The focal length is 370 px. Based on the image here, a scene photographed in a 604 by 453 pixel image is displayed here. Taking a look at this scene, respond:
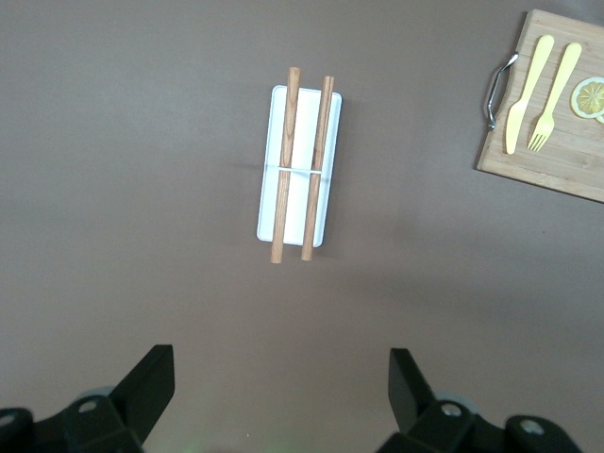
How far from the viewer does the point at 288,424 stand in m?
0.66

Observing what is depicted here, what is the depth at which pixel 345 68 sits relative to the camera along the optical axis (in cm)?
55.0

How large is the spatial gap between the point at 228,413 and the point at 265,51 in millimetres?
611

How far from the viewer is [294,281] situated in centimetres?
60.9

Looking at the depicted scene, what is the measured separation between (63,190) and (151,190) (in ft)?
0.46

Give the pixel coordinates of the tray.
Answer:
(269, 203)

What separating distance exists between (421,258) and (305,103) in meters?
0.31

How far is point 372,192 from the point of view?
0.58 m

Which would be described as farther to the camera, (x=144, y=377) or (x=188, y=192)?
(x=188, y=192)

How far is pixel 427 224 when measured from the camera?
0.59m

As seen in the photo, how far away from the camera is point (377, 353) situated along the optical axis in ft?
2.08

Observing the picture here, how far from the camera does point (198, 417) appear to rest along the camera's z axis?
0.65 m

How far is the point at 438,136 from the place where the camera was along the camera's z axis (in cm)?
56.9

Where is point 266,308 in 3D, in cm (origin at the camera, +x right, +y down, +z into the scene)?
(-6.5, 13.1, 61.7)

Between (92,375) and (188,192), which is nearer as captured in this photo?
(188,192)

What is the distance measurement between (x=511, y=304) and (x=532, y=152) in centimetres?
25.4

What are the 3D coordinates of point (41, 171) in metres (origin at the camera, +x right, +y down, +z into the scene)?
(-0.416, -0.093, 0.571)
